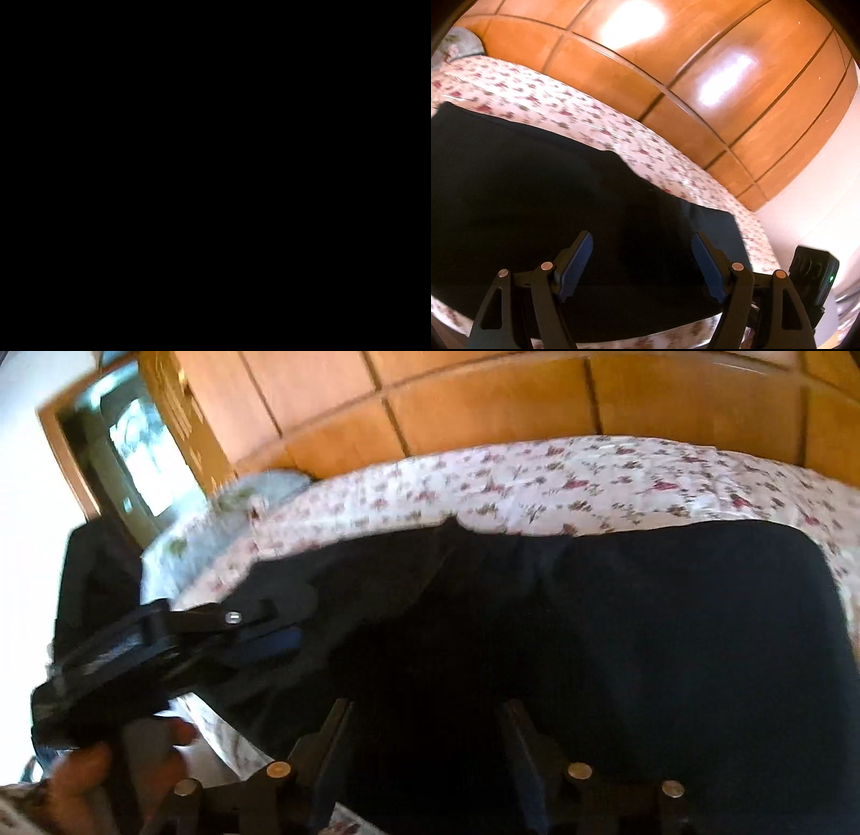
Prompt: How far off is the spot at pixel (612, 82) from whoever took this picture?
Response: 45.7 centimetres

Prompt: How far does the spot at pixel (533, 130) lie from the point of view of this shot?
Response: 18.5 centimetres

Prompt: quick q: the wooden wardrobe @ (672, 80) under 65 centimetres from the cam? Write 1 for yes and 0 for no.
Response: 1

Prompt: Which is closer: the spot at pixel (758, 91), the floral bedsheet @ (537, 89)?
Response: the floral bedsheet @ (537, 89)

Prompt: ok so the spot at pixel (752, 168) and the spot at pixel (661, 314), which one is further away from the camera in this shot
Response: the spot at pixel (752, 168)

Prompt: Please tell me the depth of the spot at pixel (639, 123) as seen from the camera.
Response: 53.6 centimetres

